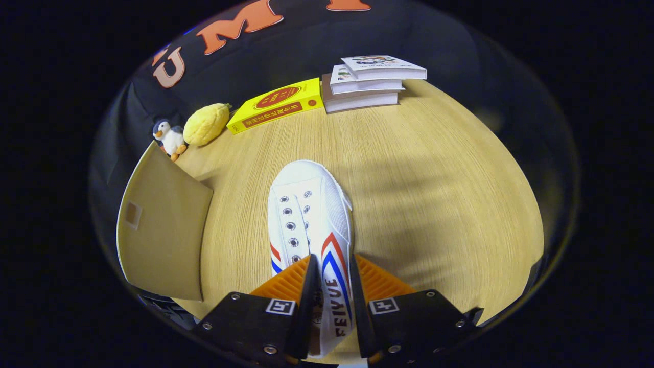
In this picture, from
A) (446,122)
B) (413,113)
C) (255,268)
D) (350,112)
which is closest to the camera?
(255,268)

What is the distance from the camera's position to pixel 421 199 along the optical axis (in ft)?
0.558

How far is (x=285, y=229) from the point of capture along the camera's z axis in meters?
0.148

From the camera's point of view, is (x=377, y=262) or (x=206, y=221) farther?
(x=206, y=221)

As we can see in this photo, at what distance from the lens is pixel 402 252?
14.3cm

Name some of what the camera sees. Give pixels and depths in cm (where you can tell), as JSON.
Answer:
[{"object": "yellow book", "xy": [276, 105], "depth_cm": 33.8}, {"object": "yellow lemon-shaped plush", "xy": [206, 123], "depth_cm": 35.0}, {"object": "white canvas shoe", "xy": [310, 214], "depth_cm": 14.9}, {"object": "storage box", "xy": [161, 232]}, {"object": "small penguin plush toy", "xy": [169, 137]}, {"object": "pale wood-grain table", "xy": [434, 194], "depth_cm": 16.8}]

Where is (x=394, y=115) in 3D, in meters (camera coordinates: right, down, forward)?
(0.119, -0.166, 0.277)

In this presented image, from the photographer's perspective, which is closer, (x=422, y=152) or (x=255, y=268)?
(x=255, y=268)

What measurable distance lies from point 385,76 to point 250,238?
40.1 cm

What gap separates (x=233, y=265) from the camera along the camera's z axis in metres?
0.175

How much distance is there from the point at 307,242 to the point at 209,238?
0.649 ft

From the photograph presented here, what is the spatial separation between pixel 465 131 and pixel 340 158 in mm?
239

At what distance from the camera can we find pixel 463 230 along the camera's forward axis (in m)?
0.133

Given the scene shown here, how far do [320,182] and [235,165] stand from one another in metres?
0.242

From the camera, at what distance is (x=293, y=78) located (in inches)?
20.36

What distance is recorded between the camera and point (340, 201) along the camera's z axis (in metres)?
0.153

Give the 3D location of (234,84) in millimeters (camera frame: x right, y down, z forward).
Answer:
(-429, -534, 488)

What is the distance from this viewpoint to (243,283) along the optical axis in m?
0.157
